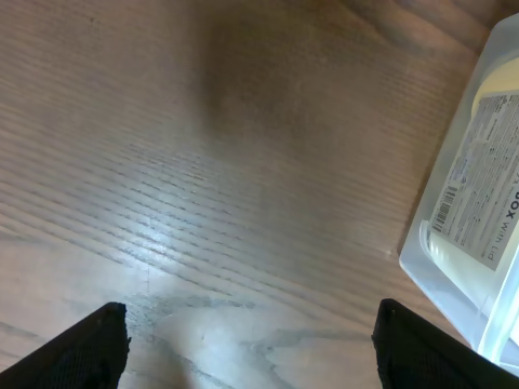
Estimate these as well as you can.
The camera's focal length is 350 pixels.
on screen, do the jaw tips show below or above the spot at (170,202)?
below
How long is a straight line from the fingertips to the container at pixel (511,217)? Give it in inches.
4.8
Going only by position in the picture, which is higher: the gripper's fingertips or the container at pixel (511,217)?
the container at pixel (511,217)
